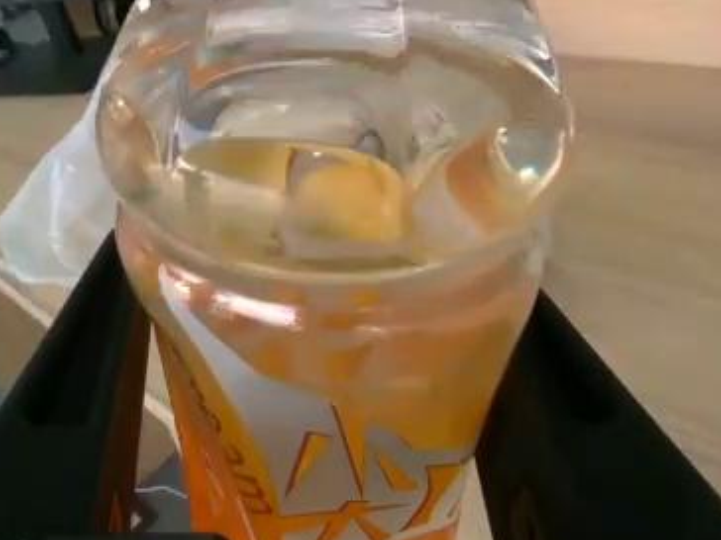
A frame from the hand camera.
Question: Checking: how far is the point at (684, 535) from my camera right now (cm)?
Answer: Close to 7.3 cm.

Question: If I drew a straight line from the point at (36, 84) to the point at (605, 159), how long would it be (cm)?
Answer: Around 78.5 cm, point to point.

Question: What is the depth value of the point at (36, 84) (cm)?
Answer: 89.2 cm from the camera.

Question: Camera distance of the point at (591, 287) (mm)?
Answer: The point at (591, 287) sits about 401 mm away.

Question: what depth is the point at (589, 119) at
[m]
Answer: Its depth is about 0.548 m.

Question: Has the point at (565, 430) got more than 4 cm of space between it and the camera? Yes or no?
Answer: Yes.

